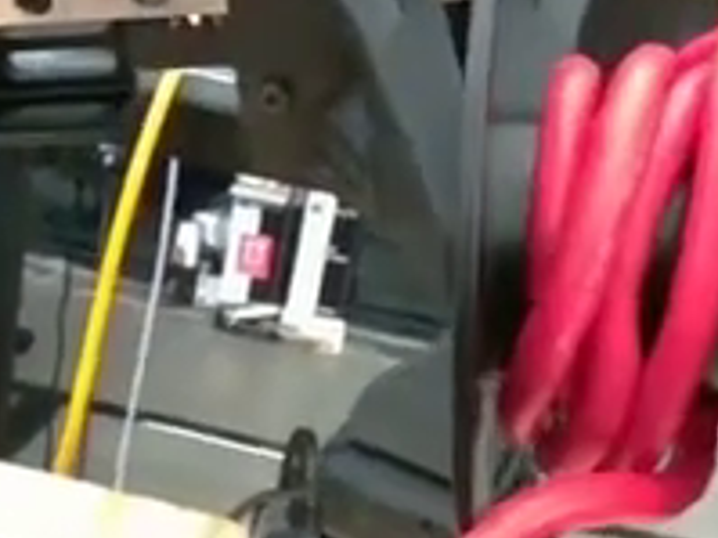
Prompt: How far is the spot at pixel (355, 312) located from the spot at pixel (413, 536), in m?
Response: around 2.85 m

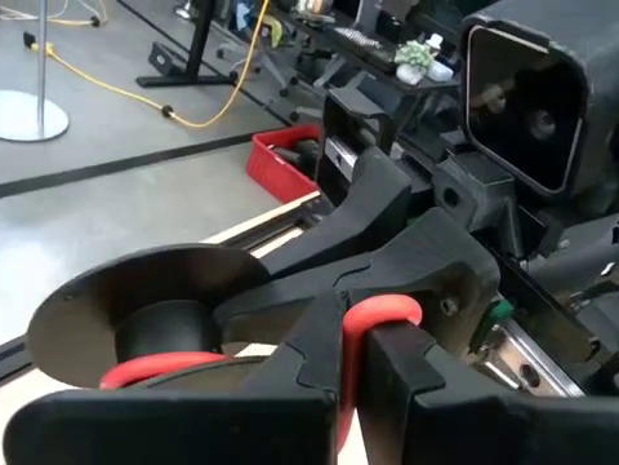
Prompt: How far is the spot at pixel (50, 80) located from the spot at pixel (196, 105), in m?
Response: around 0.74 m

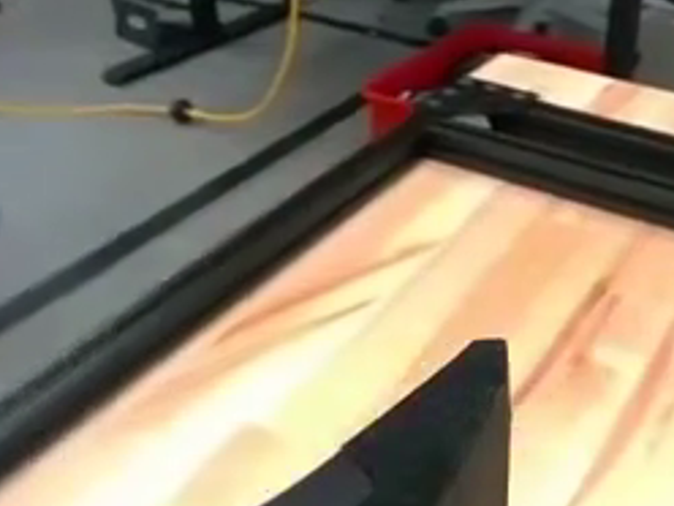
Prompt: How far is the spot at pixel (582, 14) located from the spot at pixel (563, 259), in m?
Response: around 2.36 m

